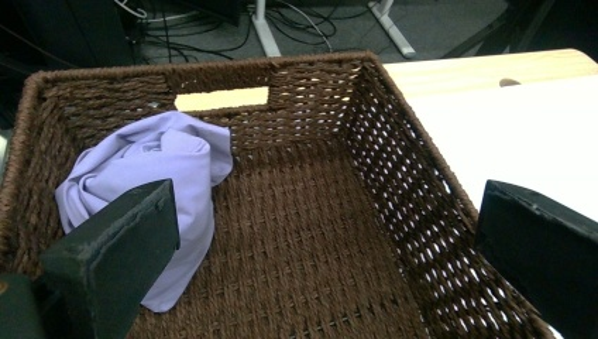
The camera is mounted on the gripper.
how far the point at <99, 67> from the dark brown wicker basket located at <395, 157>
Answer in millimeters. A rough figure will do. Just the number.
1247
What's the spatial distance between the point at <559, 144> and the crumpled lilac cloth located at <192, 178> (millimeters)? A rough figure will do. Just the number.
488
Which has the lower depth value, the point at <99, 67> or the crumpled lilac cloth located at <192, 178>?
crumpled lilac cloth located at <192, 178>
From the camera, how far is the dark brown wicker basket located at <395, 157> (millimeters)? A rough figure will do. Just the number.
265
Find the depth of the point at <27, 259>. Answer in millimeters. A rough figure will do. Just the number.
159
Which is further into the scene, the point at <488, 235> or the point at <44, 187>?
point at <44, 187>
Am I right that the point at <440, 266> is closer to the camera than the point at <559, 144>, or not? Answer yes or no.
Yes
